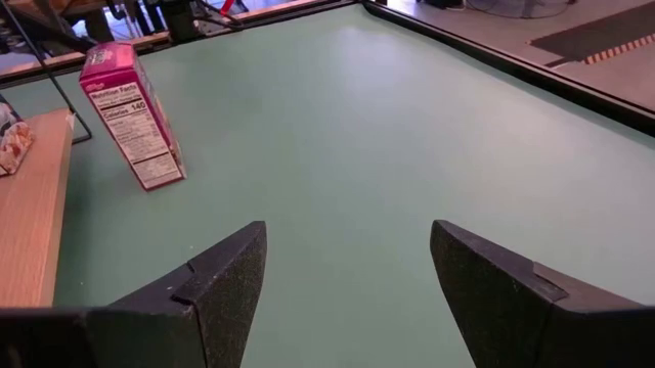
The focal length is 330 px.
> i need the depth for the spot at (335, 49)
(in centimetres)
It's roughly 57.1 centimetres from the lens.
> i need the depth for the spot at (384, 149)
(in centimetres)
Close to 36.2 centimetres.
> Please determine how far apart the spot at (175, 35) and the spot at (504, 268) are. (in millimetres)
Just about 735 millimetres.
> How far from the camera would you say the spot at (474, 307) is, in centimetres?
It's roughly 8.9 centimetres from the lens.
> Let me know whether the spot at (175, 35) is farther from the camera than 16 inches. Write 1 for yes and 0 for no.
1
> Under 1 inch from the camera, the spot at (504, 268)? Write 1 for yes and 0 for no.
0
